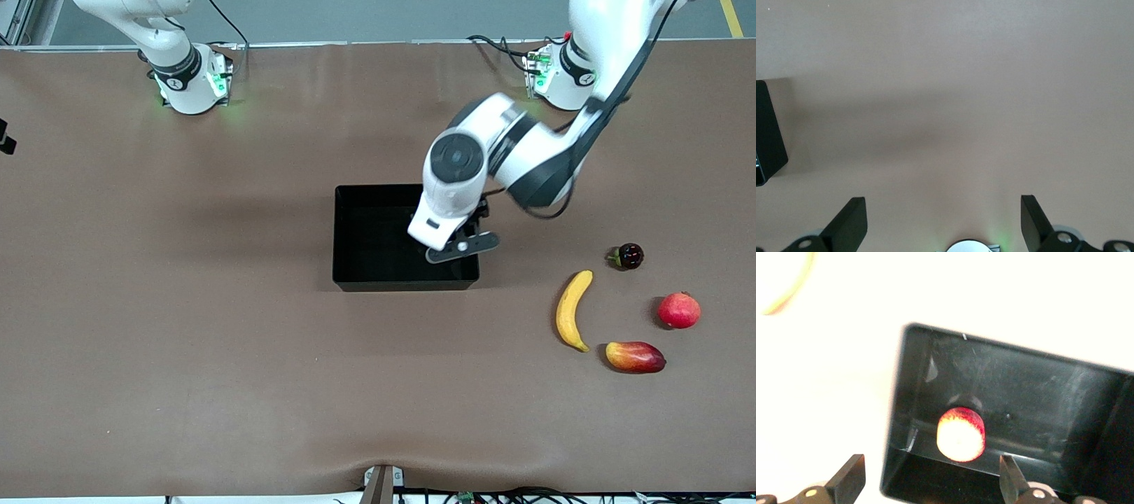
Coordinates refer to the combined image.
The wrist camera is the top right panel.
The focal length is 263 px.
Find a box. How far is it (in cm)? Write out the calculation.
Pixel: (760, 134)
Opposite edges: (765, 82), (765, 182)
Apparent span = 182 - 82 = 100 px
Real span ≈ 23.9 cm
Depth = focal length * real span / apparent span = 263 * 23.9 / 100 = 62.9 cm
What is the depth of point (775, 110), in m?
0.661
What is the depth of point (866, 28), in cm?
62.4
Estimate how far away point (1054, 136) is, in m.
0.687
